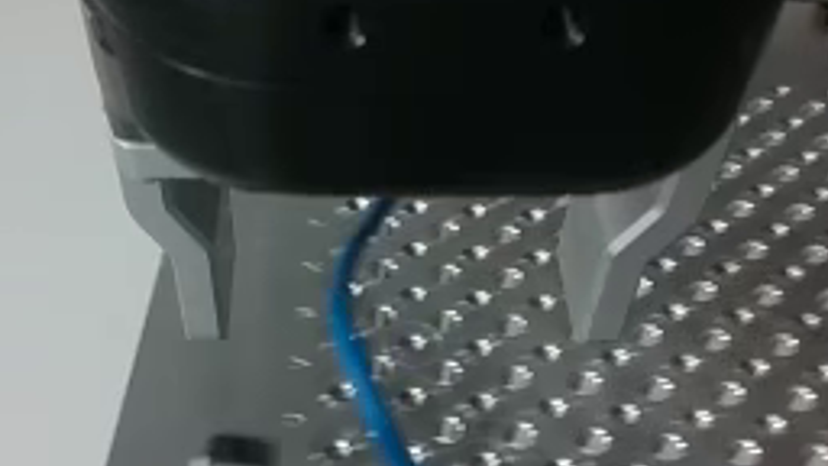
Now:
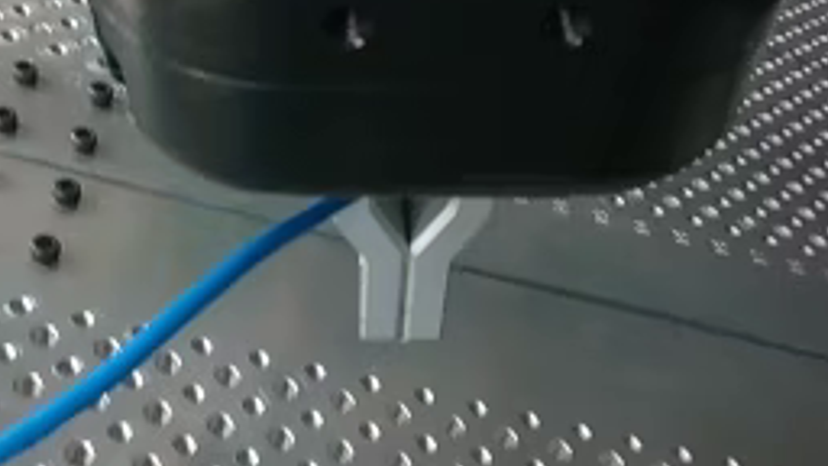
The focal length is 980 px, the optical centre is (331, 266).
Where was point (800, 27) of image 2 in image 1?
out of view
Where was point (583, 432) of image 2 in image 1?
out of view
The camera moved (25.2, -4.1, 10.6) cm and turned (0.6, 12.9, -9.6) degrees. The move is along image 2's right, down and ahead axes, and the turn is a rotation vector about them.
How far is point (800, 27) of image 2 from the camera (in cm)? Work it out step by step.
Same point in image 1: out of view, so can't triangulate
Depth ≈ 65.8 cm
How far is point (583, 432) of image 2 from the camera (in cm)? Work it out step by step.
Same point in image 1: out of view, so can't triangulate
Depth ≈ 35.8 cm
